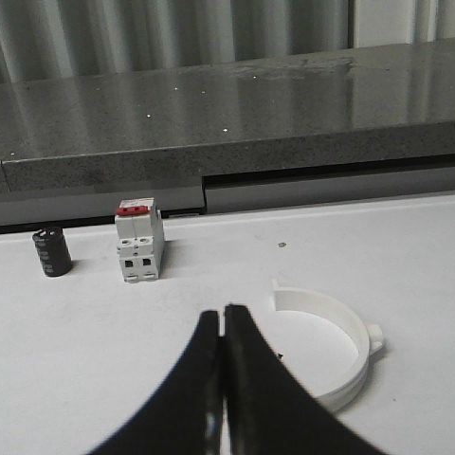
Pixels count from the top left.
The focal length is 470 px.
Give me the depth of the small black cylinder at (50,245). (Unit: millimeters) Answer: 478 mm
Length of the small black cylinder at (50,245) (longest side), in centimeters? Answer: 5.3 cm
